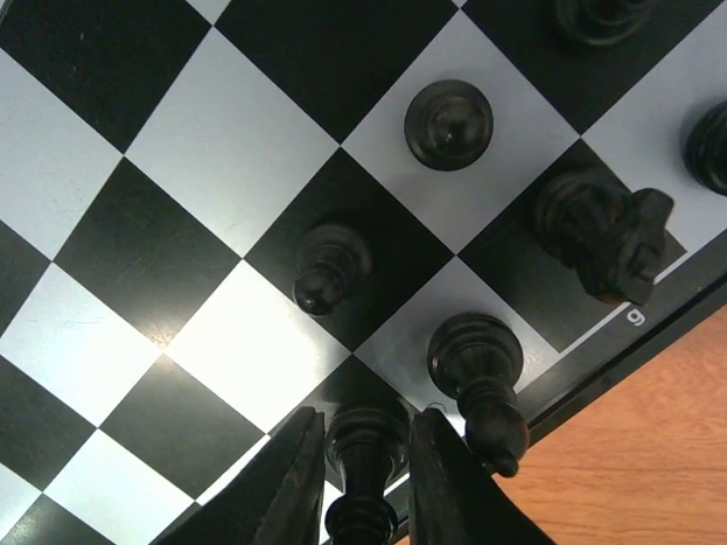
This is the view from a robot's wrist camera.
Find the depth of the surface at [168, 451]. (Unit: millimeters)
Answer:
117
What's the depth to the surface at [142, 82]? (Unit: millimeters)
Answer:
88
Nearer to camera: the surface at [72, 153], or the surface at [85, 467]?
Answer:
surface at [72, 153]
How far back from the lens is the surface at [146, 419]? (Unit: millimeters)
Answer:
114
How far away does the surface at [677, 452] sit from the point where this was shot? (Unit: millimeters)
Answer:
121
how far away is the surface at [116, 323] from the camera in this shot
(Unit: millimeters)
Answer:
106
